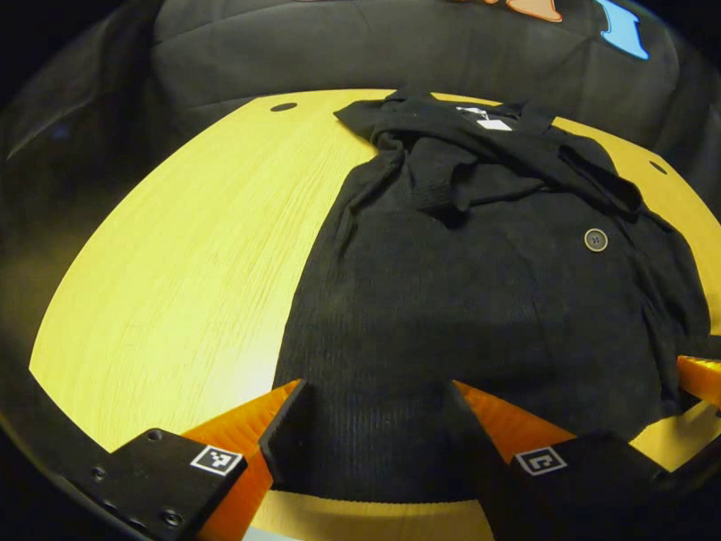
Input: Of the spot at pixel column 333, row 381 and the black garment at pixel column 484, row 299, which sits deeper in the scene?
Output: Probably the black garment at pixel column 484, row 299.
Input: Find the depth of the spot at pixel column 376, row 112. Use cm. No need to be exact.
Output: Its depth is about 33 centimeters.
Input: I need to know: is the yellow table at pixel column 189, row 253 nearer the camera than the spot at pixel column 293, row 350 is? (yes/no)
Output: no
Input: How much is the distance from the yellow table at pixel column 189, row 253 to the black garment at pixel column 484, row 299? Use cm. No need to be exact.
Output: About 22 centimeters, straight-line.
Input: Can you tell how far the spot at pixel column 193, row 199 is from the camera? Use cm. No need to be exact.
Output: The depth is 25 centimeters.
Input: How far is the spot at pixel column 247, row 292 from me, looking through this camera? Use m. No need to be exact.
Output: It's 0.18 meters away.
